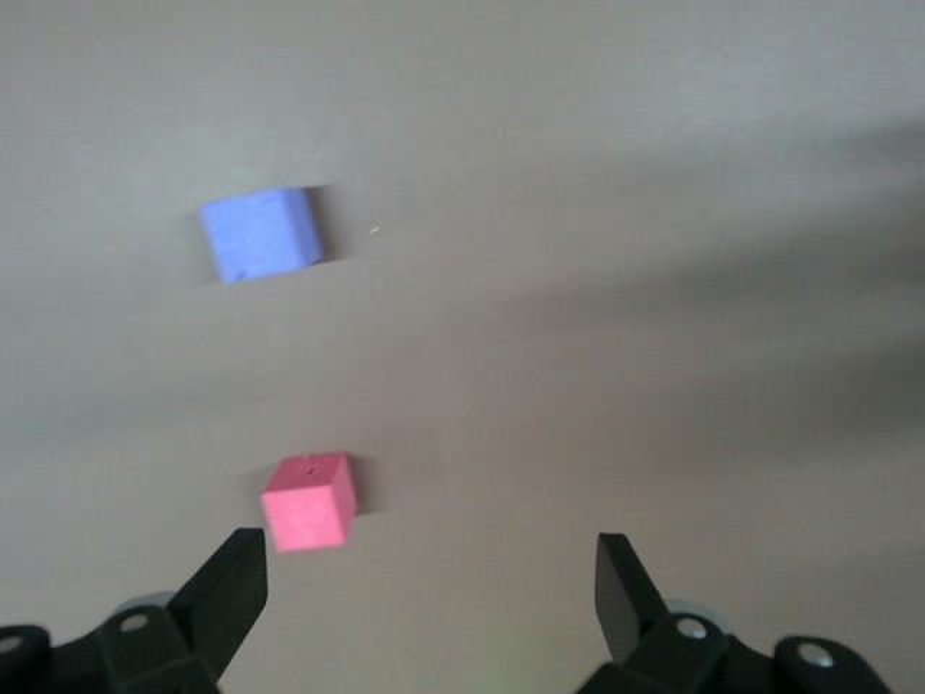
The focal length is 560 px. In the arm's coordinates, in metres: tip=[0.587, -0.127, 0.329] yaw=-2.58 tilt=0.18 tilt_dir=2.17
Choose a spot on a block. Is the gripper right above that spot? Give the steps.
Block: pixel (310, 498)
Going straight down, the gripper lands at: (451, 322)
Offset right in the image: about -0.123 m
Offset up in the image: about -0.137 m
Image right, in the arm's axes = (cos(yaw), sin(yaw)) = (cos(-2.58), sin(-2.58)) = (-0.846, -0.533)
Image up, in the arm's axes = (-sin(yaw), cos(yaw)) = (0.533, -0.846)
Move = offset right * image right + offset up * image up = -0.123 * (-0.846, -0.533) + (-0.137) * (0.533, -0.846) = (0.031, 0.181) m
Goal = tip + move = (0.587, -0.127) + (0.031, 0.181) = (0.618, 0.054) m
Distance to move = sqrt(0.031^2 + 0.181^2) = 0.184 m
Lined up (within 0.02 m)? 0.184 >= 0.02, so no
